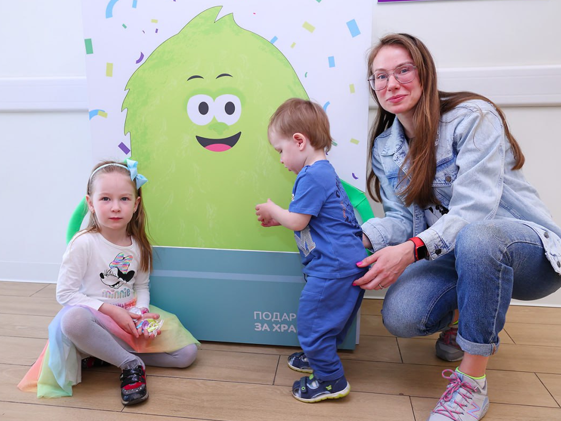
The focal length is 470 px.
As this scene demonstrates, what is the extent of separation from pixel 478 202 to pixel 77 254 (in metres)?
1.00

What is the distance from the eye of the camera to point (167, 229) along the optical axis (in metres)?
1.40

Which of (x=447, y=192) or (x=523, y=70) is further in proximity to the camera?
(x=523, y=70)

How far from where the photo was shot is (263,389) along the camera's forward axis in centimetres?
118

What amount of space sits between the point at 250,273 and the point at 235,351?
0.77ft

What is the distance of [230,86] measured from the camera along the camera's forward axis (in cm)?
132

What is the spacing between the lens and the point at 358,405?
43.9 inches

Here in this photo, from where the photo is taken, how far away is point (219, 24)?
1311 mm

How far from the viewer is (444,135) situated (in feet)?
3.82

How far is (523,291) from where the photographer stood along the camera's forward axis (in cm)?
112

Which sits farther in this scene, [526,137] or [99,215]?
[526,137]

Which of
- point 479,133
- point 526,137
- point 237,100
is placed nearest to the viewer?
point 479,133

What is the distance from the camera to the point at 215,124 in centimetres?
134

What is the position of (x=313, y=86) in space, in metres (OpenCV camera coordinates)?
(0.09, -0.34, 1.29)

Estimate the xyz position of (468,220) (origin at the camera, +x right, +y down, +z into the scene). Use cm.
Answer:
(43, 2, 108)

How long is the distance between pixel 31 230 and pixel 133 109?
87 cm

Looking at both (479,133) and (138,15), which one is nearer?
(479,133)

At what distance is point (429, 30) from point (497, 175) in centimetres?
69

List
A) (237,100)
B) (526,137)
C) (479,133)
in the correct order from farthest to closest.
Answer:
(526,137), (237,100), (479,133)

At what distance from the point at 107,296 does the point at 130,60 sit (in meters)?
0.67

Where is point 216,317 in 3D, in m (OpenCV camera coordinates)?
(-0.19, 0.32, 1.41)

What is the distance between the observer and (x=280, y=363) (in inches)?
51.8

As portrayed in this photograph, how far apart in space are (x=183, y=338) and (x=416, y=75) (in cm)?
92
